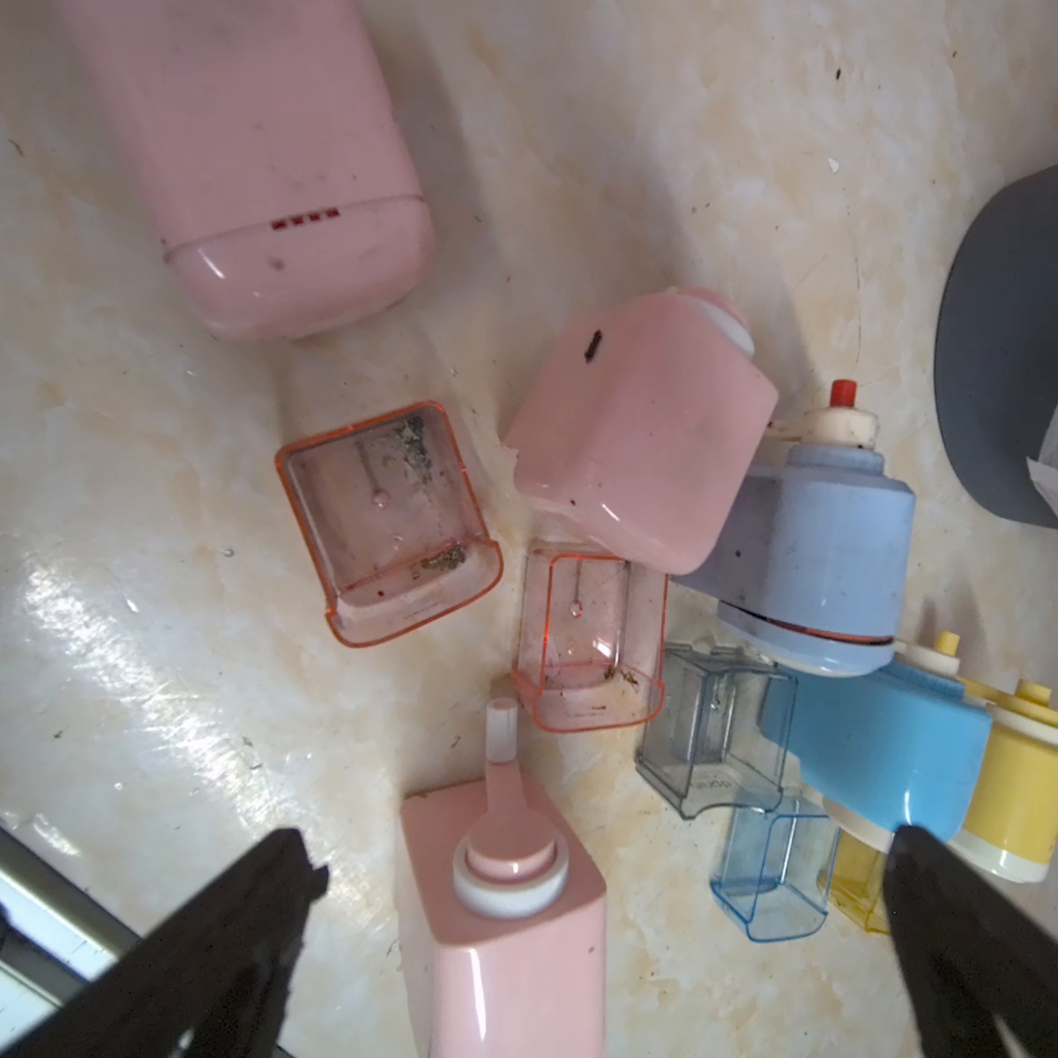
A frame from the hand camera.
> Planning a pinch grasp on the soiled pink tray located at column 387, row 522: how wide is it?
2.3 inches
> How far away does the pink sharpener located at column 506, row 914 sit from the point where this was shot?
6.7 inches
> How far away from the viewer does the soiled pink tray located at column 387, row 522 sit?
8.3 inches
